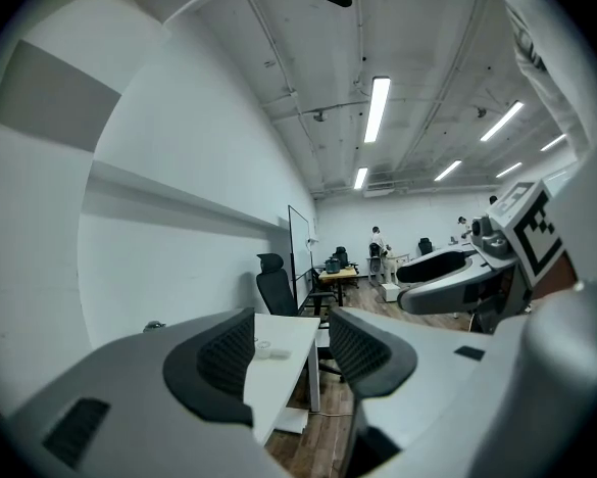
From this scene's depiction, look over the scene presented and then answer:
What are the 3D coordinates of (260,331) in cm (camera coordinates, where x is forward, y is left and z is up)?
(71.3, 18.9, -47.6)

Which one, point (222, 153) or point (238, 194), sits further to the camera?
point (238, 194)

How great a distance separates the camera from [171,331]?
0.054 meters

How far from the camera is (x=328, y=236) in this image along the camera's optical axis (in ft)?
16.786

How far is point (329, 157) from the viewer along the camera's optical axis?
336.1 centimetres

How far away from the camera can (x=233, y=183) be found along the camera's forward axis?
1004 mm

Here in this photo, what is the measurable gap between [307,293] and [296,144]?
3188 mm

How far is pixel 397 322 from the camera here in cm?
6.4

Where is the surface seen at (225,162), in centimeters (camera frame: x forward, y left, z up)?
(91.7, 49.8, 51.9)

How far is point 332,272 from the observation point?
257.1 cm

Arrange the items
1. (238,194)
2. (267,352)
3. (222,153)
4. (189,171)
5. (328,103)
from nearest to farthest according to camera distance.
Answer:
(267,352)
(189,171)
(222,153)
(238,194)
(328,103)

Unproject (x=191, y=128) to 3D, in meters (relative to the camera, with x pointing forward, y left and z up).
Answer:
(0.618, 0.582, 0.607)

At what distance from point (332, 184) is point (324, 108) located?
3.089 meters

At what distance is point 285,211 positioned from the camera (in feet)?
6.830

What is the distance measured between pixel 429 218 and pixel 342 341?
6.544m

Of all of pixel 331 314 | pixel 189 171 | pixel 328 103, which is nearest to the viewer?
pixel 331 314

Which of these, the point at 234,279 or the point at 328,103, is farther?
the point at 328,103

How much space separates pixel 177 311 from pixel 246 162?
47.11 inches

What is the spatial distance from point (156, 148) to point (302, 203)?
3.018 metres

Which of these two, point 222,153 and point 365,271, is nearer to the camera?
point 222,153

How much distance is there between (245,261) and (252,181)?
728mm

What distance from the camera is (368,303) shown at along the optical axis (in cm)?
280.6

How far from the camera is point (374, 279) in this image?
4388mm
